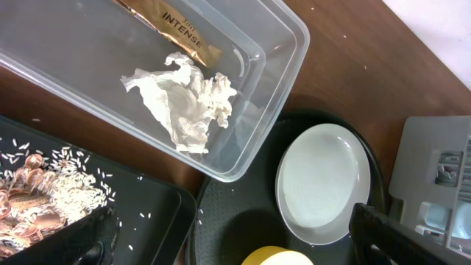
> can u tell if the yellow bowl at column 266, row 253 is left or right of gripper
Looks like right.
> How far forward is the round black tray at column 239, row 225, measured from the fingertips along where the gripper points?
0.17 metres from the fingertips.
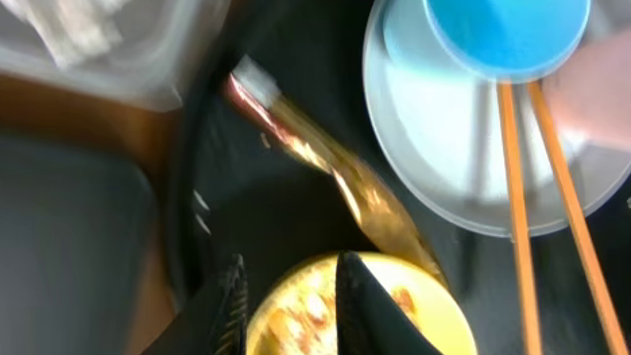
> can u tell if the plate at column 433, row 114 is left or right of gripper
Looks like right.
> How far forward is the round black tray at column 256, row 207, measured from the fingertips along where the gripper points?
0.14 metres from the fingertips.
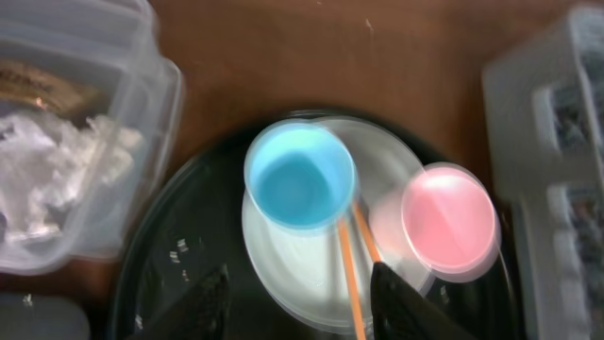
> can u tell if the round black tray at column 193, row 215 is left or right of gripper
Looks like left.
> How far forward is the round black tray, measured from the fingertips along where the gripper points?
0.16 metres from the fingertips.
